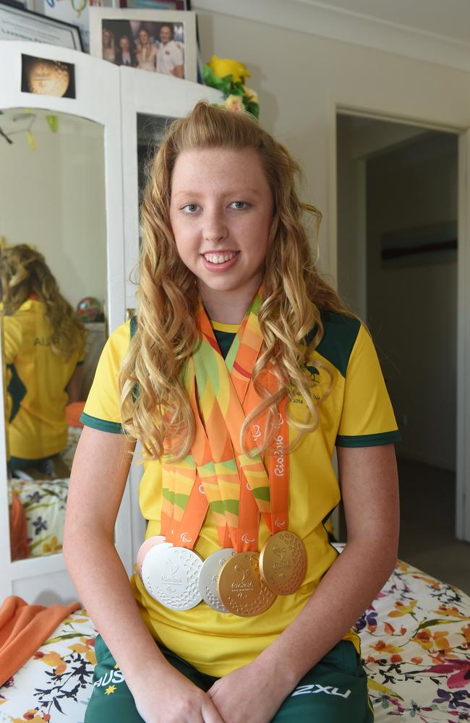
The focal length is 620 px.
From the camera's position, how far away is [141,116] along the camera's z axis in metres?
2.14

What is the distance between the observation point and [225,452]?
3.66ft

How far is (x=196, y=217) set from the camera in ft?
3.66

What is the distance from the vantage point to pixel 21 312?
6.84 feet

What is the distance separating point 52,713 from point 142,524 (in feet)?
3.11

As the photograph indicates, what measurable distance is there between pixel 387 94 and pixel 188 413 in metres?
2.62

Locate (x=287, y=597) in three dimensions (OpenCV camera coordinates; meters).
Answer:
(0.09, 0.42, 1.10)

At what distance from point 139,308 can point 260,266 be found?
0.25 meters

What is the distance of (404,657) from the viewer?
158 cm

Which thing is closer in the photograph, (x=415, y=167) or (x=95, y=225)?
(x=95, y=225)

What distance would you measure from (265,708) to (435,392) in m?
4.61

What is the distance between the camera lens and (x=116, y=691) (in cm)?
105

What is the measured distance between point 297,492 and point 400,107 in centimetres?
266

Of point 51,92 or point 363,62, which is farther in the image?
point 363,62

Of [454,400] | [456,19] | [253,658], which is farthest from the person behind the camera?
[454,400]

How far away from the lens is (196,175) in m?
1.10

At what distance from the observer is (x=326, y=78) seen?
2951mm

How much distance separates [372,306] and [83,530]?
5105 mm

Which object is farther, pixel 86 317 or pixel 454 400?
pixel 454 400

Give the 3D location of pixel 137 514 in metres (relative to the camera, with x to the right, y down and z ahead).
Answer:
(-0.35, 0.55, 2.23)

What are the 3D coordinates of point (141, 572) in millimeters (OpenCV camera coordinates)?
(-174, 393, 1147)

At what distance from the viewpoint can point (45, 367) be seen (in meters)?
2.17

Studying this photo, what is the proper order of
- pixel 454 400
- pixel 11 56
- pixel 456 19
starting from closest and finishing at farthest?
pixel 11 56
pixel 456 19
pixel 454 400
